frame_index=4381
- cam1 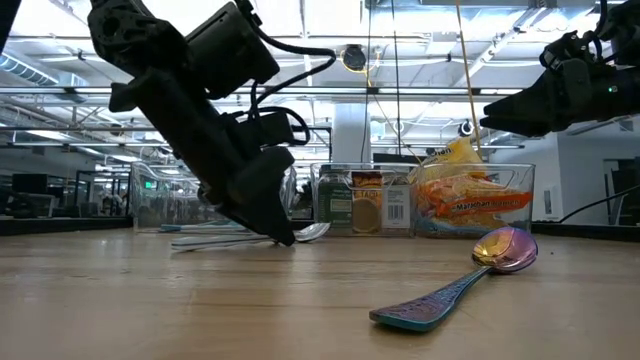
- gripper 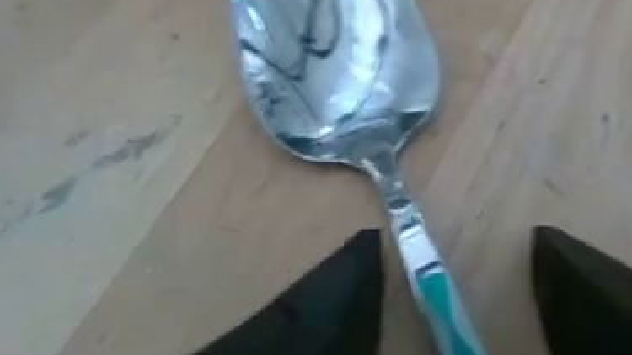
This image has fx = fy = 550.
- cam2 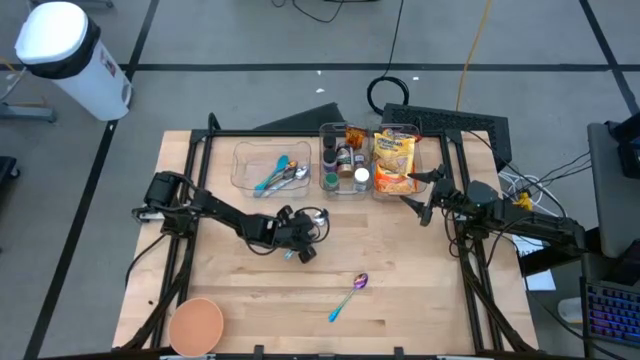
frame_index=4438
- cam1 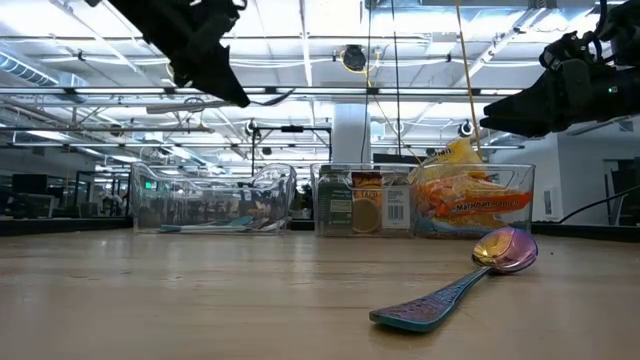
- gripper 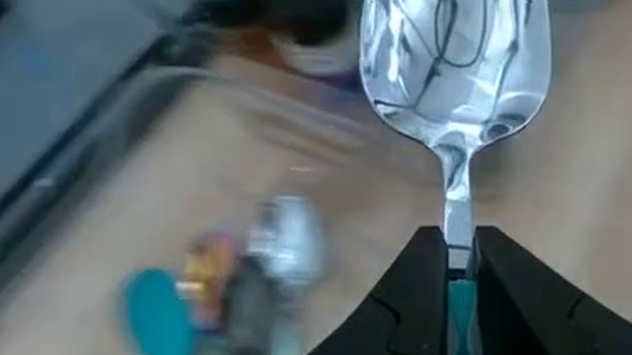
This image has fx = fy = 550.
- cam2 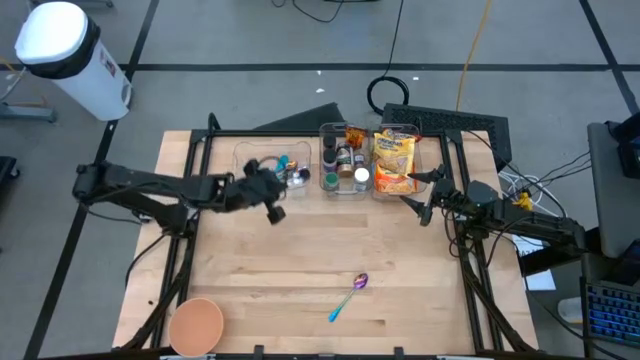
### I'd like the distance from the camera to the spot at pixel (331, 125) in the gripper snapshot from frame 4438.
The camera is 37.1 centimeters from the spot at pixel (331, 125) in the gripper snapshot from frame 4438.

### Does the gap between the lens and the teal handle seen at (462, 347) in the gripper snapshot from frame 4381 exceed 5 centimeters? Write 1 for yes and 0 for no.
1

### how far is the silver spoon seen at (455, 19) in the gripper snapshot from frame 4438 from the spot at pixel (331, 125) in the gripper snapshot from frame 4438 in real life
It's about 26.1 centimeters.

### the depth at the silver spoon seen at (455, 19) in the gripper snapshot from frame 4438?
It's 11.0 centimeters away.

